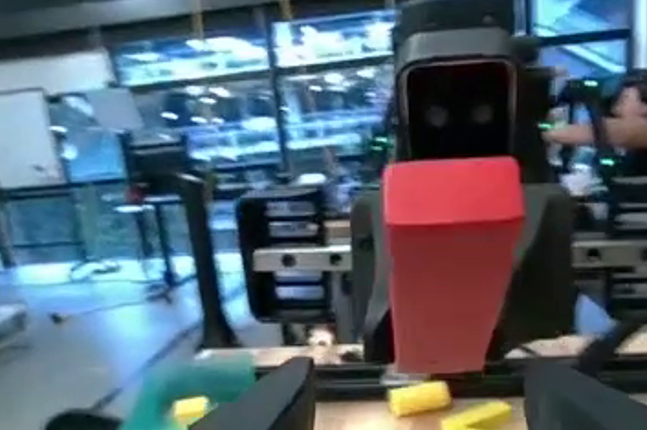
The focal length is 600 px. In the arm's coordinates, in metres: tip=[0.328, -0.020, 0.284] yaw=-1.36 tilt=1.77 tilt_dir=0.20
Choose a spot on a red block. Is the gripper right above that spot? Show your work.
Red block: at (451, 198)
Spot straight below the gripper: (424, 387)
Offset right in the image ≈ 0.007 m
Offset up in the image ≈ 0.006 m
Image right, in the arm's axes = (cos(yaw), sin(yaw)) = (cos(-1.36), sin(-1.36)) = (0.209, -0.978)
Image up, in the arm's axes = (-sin(yaw), cos(yaw)) = (0.978, 0.209)
Move = offset right · image right + offset up · image up = 0.007 · (0.209, -0.978) + 0.006 · (0.978, 0.209) = (0.007, -0.006) m
Target = tip + move = (0.328, -0.020) + (0.007, -0.006) = (0.335, -0.026) m
Length of the move = √(0.007² + (-0.006)²) = 0.009 m
Lined up (within 0.02 m)? 0.009 < 0.02, so yes
